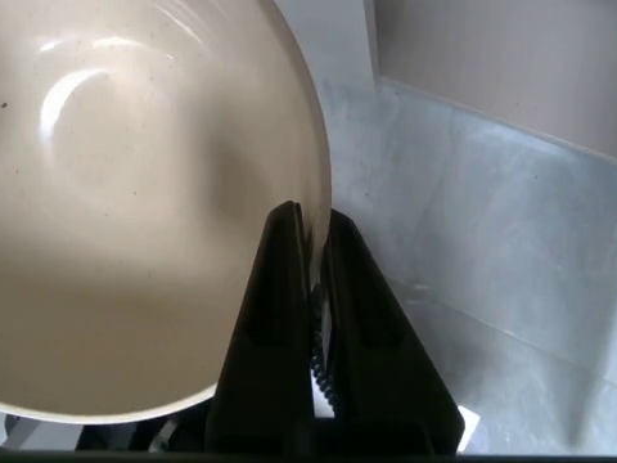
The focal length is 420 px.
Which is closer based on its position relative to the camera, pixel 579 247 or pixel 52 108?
pixel 52 108

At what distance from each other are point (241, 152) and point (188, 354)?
7.1 cm

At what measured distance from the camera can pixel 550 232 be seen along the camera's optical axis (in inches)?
23.30

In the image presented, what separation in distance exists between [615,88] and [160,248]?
0.51 meters

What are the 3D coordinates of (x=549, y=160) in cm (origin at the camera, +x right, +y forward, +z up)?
(32.2, 59.0, 9.6)

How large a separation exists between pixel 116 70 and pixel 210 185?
0.182 feet

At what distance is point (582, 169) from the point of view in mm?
582

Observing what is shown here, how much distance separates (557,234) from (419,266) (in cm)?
18.3

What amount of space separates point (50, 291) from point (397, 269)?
0.54m

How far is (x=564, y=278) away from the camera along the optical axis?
59.0 cm

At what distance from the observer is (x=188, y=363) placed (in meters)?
0.14

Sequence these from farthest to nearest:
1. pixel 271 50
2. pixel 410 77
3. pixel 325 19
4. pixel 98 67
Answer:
1. pixel 410 77
2. pixel 325 19
3. pixel 98 67
4. pixel 271 50

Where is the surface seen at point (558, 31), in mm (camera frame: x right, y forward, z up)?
(265, 467, 213)

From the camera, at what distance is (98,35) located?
14.6 centimetres

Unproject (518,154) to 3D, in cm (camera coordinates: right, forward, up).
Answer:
(28.5, 59.6, 10.5)

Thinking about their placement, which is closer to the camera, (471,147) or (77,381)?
(77,381)

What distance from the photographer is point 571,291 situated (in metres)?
0.59

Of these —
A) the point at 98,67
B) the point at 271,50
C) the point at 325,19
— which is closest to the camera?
the point at 271,50

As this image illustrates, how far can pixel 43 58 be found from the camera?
0.482ft

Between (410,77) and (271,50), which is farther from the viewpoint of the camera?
(410,77)

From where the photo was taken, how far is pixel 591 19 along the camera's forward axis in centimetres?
46.0

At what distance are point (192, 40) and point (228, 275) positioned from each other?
0.267ft

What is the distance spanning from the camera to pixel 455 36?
1.598ft
